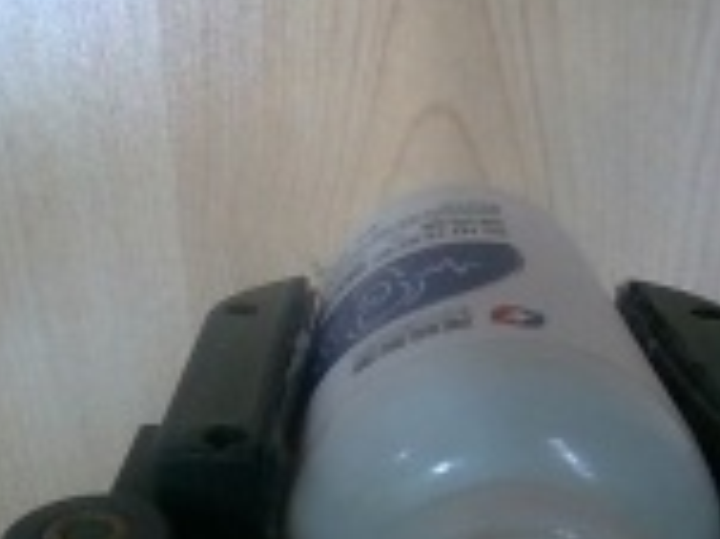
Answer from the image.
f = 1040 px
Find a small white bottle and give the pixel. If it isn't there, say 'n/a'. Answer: (498, 469)
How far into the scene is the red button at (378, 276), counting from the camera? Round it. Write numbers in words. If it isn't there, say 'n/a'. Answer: n/a
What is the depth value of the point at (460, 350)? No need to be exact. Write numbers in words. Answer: Seventy-eight millimetres
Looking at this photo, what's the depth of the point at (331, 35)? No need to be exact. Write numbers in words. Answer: One hundred seventy-six millimetres
